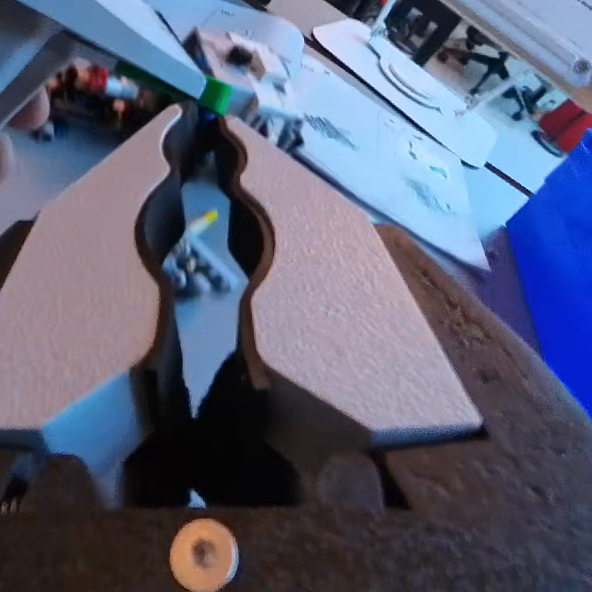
I want to know how far pixel (497, 63) is from the camera.
3746 millimetres
Estimate the distance between the camera and pixel (490, 109).
3626 millimetres
What's the camera's distance to pixel (29, 531)?
54 millimetres
From the camera, how far is pixel (325, 251)?
91 millimetres
Range to pixel (395, 374)?
76 millimetres
Can you tell if pixel (296, 569) is closer to the camera than pixel (510, 105)? (Y/N)
Y
what's the real distance pixel (510, 105) to pixel (325, 251)
4338 millimetres
